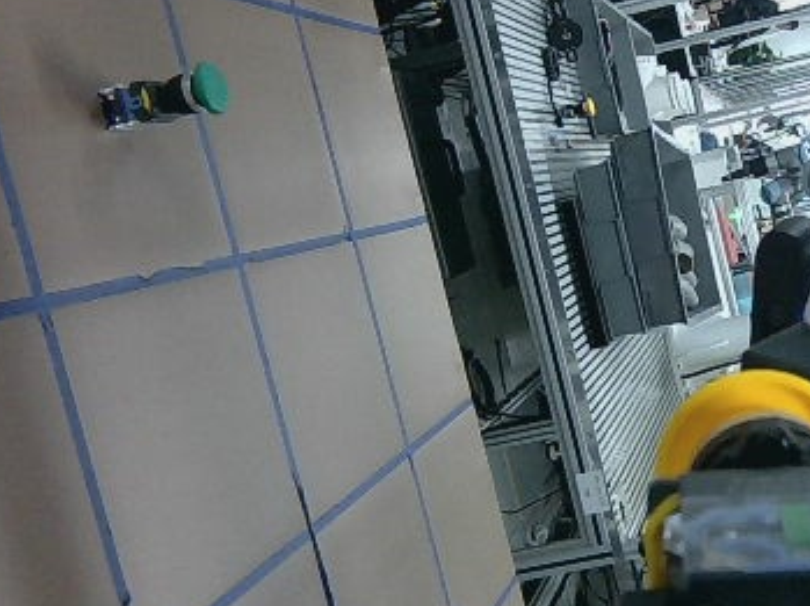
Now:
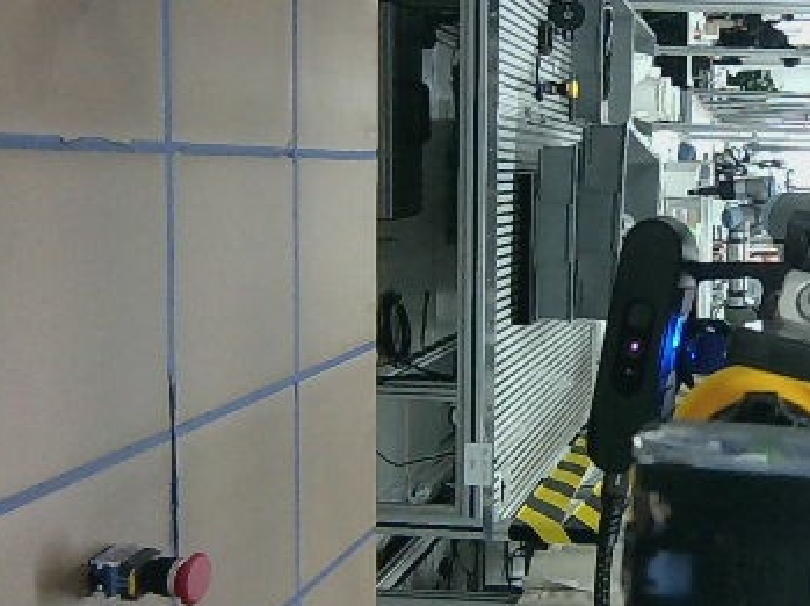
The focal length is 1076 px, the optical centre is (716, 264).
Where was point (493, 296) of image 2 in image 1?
[566, 326]
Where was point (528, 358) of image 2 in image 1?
[613, 378]
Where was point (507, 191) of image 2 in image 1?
[553, 222]
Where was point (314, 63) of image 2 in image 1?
[348, 145]
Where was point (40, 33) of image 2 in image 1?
[96, 182]
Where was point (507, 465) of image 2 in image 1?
[620, 486]
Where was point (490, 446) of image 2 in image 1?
[600, 472]
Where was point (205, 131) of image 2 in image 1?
[267, 236]
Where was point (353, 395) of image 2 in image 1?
[464, 455]
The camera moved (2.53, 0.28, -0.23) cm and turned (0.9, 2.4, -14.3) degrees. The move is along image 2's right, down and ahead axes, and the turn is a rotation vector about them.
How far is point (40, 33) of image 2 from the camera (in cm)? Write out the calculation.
Match in image 1: (96, 182)
Lens distortion: small
Corrected for the turn = (96, 182) rotated by (-0.9, -2.4, 14.3) degrees = (75, 37)
Parallax in x = 75 - 40 = 35 px
Pixels from centre = 75 - 716 = -641 px
Depth = (focal length * move right - pixels from centre * move ahead) / parallax = (1076 * 2.53 - (-641) * (-0.23)) / 35 = (2722.28 - 147.43) / 35 = 2574.85 / 35 = 73.6 cm
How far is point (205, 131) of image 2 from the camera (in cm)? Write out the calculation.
Match in image 1: (267, 236)
Lens distortion: small
Corrected for the turn = (267, 236) rotated by (-0.9, -2.4, 14.3) degrees = (233, 135)
Parallax in x = 233 - 205 = 28 px
Pixels from centre = 233 - 716 = -483 px
Depth = (focal length * move right - pixels from centre * move ahead) / parallax = (1076 * 2.53 - (-483) * (-0.23)) / 28 = (2722.28 - 111.09) / 28 = 2611.19 / 28 = 93.3 cm
